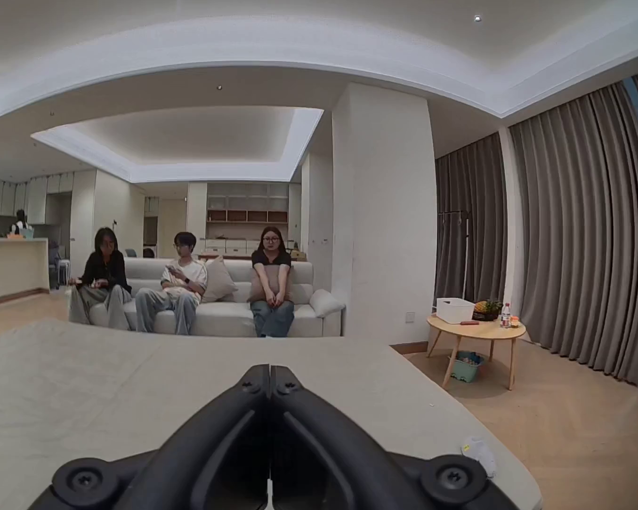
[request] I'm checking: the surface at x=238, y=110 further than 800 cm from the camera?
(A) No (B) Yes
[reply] (A)
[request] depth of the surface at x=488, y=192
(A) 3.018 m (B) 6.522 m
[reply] (A)
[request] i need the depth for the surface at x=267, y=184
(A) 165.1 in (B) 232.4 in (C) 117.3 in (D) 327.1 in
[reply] (B)
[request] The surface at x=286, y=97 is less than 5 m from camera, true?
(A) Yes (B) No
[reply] (A)
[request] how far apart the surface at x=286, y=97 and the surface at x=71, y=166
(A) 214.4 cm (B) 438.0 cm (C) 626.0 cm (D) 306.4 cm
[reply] (B)
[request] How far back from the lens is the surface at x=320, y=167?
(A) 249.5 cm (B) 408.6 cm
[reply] (B)
